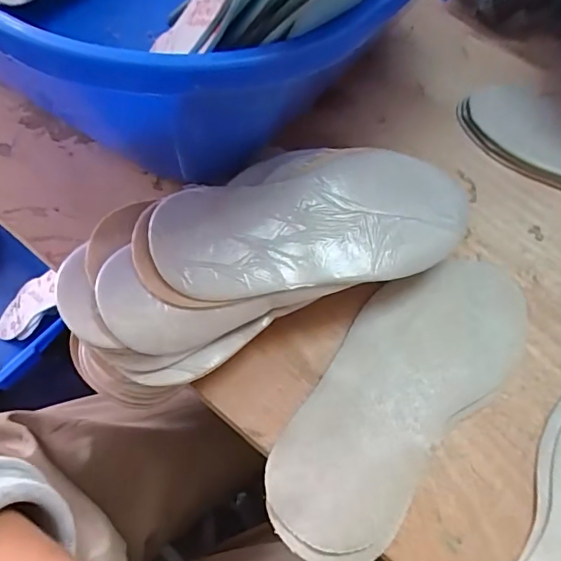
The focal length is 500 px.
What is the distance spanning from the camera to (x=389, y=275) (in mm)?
337

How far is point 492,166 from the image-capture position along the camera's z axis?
450 millimetres

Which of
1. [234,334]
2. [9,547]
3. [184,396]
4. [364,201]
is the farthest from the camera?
[184,396]

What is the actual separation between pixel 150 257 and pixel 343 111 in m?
0.26

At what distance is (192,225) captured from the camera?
0.31m

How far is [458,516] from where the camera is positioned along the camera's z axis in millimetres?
292

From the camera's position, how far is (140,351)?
0.29 m

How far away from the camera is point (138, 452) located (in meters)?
0.43

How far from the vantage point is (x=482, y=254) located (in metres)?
0.40

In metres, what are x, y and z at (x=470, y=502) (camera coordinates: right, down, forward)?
(0.113, 0.132, 0.297)

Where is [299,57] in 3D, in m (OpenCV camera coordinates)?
(0.010, -0.112, 0.252)

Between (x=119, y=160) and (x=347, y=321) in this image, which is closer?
(x=347, y=321)

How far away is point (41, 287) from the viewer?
97.8 cm

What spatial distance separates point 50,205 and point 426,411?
0.31 meters

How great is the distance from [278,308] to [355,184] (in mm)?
102

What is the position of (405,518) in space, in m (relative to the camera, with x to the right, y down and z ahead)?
(0.071, 0.137, 0.286)

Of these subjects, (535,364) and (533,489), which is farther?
(535,364)

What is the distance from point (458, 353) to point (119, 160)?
30.2 centimetres

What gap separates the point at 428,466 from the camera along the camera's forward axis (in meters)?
0.30

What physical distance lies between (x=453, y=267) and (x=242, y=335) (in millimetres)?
178

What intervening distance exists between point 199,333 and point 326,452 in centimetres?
10.4

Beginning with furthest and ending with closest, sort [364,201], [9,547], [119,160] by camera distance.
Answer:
[119,160] → [364,201] → [9,547]
